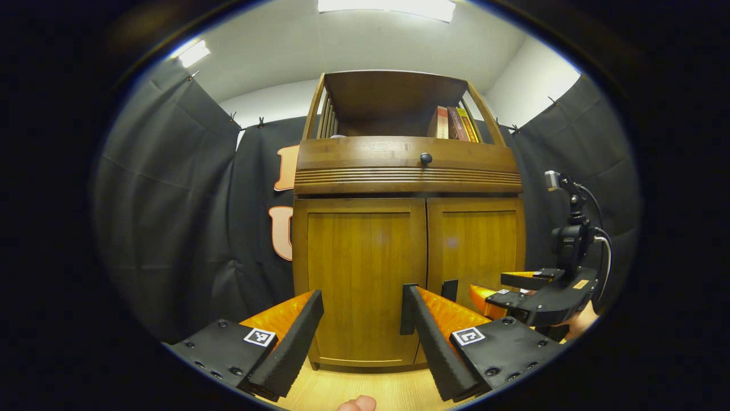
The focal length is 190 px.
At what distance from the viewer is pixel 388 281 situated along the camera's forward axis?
0.336 meters

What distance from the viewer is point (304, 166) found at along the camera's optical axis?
387 mm

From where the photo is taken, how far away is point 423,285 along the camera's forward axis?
33.0 centimetres

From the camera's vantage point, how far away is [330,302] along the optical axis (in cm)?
32.8

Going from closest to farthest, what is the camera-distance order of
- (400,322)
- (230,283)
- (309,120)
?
(400,322) → (309,120) → (230,283)

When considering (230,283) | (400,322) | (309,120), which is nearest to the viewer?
(400,322)

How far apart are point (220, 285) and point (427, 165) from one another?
3.635ft

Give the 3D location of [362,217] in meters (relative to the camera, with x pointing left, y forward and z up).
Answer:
(0.004, 0.364, -0.023)

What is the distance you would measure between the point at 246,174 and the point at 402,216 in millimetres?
1016

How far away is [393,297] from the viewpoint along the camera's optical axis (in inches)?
12.87

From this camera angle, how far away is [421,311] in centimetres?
10.4

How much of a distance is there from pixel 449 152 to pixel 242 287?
3.827 feet

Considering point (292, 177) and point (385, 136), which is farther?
point (292, 177)

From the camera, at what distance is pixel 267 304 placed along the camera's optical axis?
2.725ft

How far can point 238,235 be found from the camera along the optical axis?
2.730 ft

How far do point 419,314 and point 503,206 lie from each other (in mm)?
384

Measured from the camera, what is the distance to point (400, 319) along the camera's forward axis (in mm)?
314

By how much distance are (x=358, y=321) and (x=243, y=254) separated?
0.836 metres

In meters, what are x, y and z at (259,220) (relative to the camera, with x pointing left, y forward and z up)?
(0.600, 0.916, -0.084)

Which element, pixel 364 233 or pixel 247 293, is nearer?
pixel 364 233

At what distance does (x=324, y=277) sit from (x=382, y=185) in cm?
24.3

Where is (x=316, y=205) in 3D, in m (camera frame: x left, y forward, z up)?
(0.100, 0.370, 0.004)

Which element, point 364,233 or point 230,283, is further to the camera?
point 230,283
